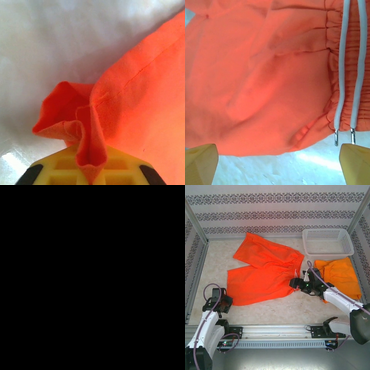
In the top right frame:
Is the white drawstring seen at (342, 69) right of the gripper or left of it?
right
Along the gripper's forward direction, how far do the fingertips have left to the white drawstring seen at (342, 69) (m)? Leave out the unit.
0.058
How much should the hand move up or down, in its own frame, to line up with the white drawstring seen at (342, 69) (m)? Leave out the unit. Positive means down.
-0.035
